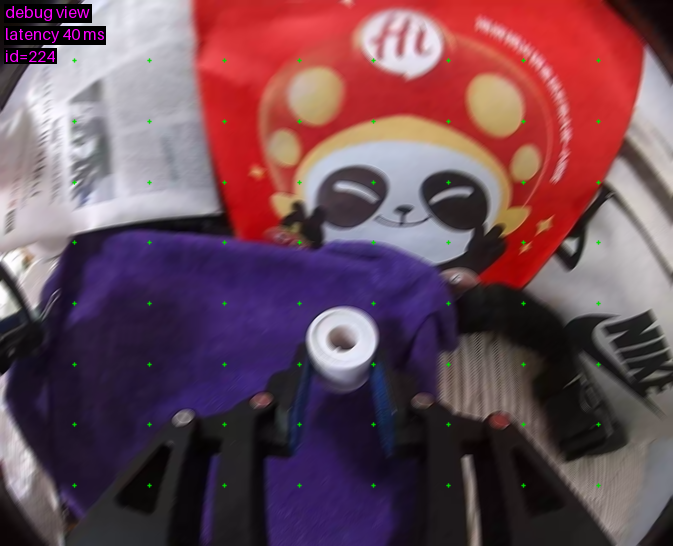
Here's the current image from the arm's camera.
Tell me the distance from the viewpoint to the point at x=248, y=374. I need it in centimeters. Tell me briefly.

Approximately 13.8 centimetres.

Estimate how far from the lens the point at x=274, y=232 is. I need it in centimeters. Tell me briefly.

The point at x=274, y=232 sits about 16.0 centimetres away.

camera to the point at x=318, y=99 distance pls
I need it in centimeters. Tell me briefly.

9.4 centimetres.

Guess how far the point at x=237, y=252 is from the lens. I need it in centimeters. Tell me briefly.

The depth is 15.2 centimetres.

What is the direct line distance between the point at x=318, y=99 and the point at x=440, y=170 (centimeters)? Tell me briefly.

6.6 centimetres or so.

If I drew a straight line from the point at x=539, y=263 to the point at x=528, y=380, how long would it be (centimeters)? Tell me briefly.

Approximately 8.6 centimetres.

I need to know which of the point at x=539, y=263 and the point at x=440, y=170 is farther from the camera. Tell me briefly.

The more distant is the point at x=539, y=263.

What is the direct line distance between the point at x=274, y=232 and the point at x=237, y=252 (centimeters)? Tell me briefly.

The distance is about 2.7 centimetres.

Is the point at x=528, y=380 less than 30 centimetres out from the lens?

Yes

